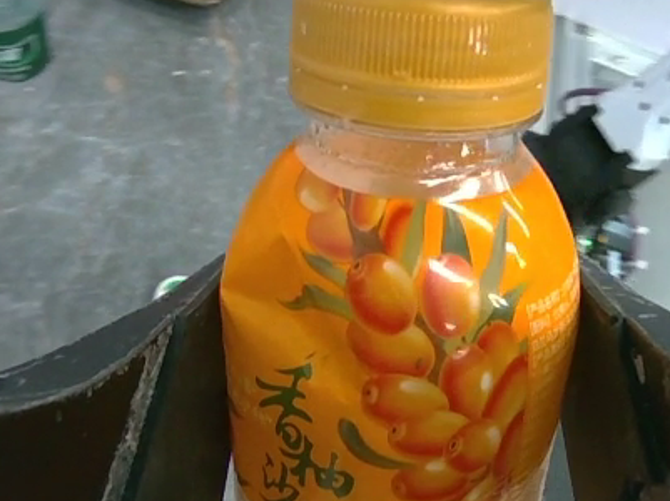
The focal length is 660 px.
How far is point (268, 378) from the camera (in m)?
0.079
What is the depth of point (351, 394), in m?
0.092
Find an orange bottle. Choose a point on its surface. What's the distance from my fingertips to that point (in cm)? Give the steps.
Where the fingertips would meet: at (401, 259), depth ≈ 14.9 cm
Orange bottle: at (401, 276), depth ≈ 8.9 cm
Ahead = object depth − fingertip depth = 8.9 − 14.9 = -6.0 cm
Right of the fingertips ≈ 0.1 cm
Down from the fingertips ≈ -0.5 cm
Distance = √(ahead² + right² + down²) = √((-6.0)² + 0.1² + (-0.5)²) = 6.0 cm
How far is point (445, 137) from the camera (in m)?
0.088
